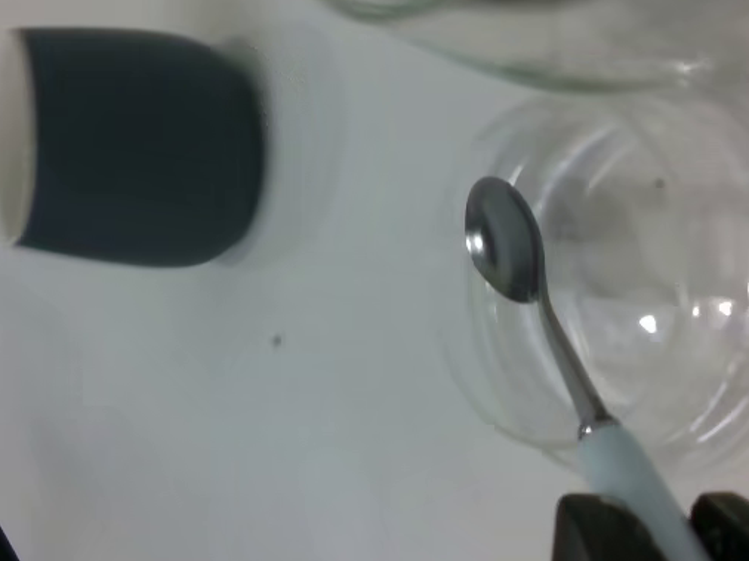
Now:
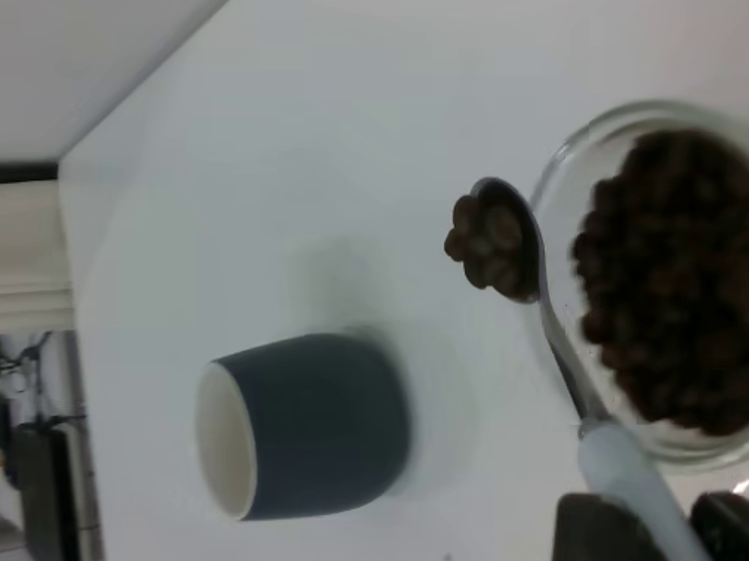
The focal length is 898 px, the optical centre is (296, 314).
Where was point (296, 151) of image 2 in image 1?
out of view
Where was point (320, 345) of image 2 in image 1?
[163, 39]
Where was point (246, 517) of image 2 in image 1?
[21, 241]
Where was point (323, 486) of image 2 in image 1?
[127, 217]
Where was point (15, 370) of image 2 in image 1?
out of view
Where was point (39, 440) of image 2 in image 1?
out of view
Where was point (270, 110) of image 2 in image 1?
out of view
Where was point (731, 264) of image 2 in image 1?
out of view
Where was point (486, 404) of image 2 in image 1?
[351, 136]
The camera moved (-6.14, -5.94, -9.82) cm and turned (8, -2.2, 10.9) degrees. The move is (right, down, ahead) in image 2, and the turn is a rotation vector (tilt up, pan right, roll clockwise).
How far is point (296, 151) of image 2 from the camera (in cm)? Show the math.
In image 1: out of view, so can't triangulate
Estimated depth ≈ 51.6 cm
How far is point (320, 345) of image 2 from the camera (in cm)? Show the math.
In image 1: (163, 39)
Lens distortion: small
Without the rotation = (163, 39) rotated by (-8, 2.2, -10.9) degrees = (165, 197)
Disparity in x = 165 - 320 = -155 px
Pixels from centre = 165 - 296 = -131 px
Depth = (focal length × move right - pixels from centre × move ahead) / disparity = (898 × (-6.14) - (-131) × (-9.82)) / (-155) = (-5513.72 - 1286.42) / (-155) = -6800.14 / (-155) = 43.9 cm
